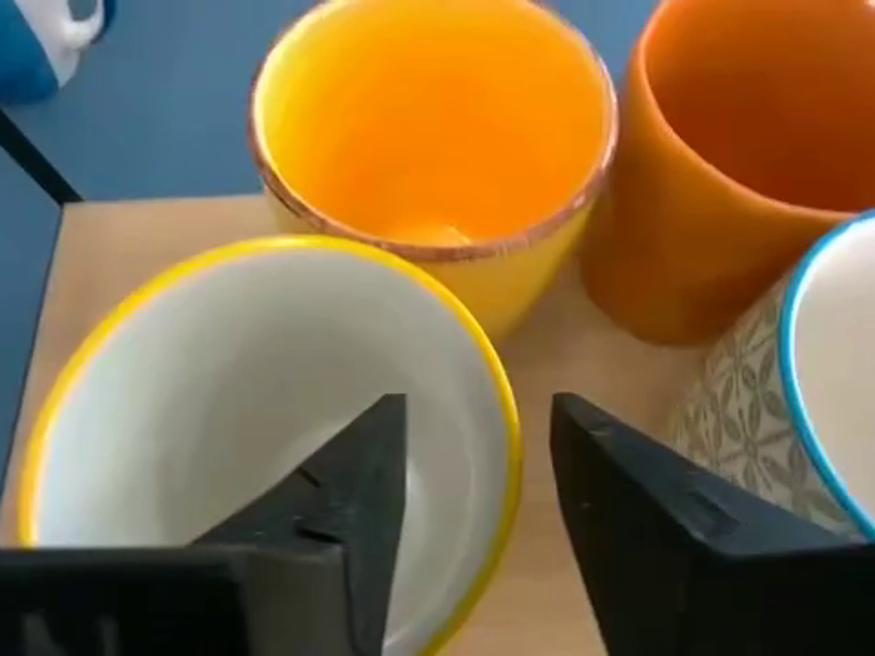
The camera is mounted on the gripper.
- For the next grasp on the orange mug @ (x=801, y=106), shift left or shift right? Reply in plain English.
- Going by the photo, right.
- How much up-down offset separates the orange mug @ (x=801, y=106) from the TCP's approach line in the tool frame, in cm? Reply in plain English.
- Target offset 5.4 centimeters up.
- How much more forward travel do the fingers need to be level with the orange mug @ (x=801, y=106), in cm? Reply in plain English.
- 10.2 centimeters from the fingertips.
